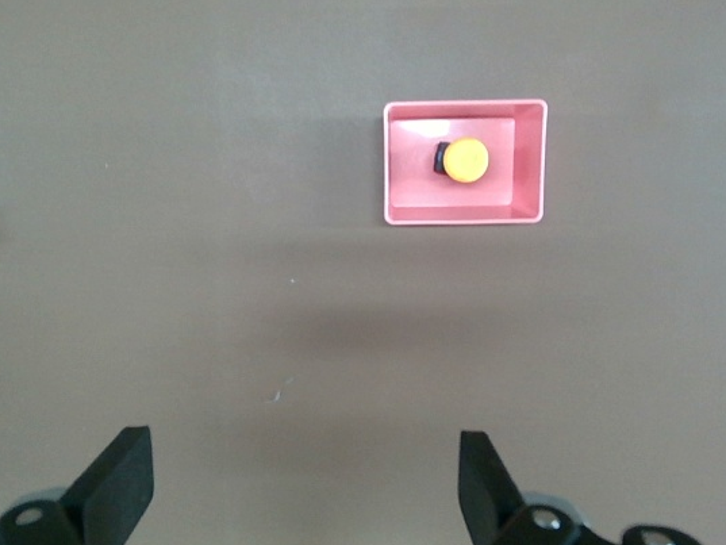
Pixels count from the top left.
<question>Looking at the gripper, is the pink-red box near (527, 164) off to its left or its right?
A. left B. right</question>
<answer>B</answer>
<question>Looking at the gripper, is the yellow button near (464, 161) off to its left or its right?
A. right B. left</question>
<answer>A</answer>
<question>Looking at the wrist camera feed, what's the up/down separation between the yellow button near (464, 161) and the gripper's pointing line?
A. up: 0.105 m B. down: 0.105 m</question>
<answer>A</answer>
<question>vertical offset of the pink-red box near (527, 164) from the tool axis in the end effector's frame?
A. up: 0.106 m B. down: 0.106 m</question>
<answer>A</answer>
